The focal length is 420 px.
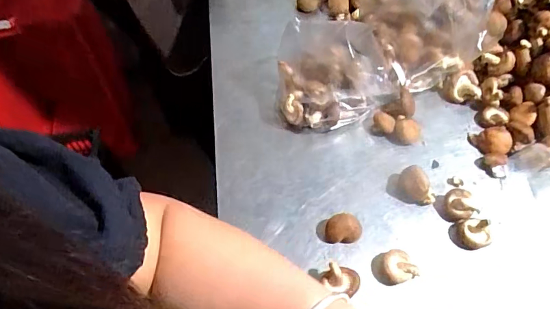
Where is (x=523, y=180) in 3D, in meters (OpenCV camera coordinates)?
(0.366, 0.039, 0.620)

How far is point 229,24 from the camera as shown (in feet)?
2.95

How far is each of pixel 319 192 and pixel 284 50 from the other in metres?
0.30

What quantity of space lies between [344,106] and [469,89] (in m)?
0.21

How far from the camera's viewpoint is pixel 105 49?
1218 mm

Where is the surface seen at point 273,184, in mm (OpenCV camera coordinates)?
(-3, 45, 638)

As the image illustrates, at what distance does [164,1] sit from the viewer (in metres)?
1.01

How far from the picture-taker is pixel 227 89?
2.621ft

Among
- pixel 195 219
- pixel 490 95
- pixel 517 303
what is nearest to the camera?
pixel 195 219

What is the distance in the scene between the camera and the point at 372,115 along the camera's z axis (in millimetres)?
701

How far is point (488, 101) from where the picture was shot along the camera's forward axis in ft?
2.24

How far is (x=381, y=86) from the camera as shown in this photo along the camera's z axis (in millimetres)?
653

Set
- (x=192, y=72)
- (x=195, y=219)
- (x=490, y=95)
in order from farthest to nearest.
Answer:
(x=192, y=72) → (x=490, y=95) → (x=195, y=219)

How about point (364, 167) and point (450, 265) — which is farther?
point (364, 167)

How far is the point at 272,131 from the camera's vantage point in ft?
2.34

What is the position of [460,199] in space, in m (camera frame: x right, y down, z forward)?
(0.257, 0.062, 0.583)

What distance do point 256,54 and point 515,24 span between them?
1.497 ft

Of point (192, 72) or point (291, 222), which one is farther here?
point (192, 72)

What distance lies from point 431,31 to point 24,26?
44.69 inches

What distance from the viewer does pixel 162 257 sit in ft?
1.03

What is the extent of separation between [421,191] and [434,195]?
0.108 ft

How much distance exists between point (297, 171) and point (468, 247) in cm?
26.0

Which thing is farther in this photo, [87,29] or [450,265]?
[87,29]
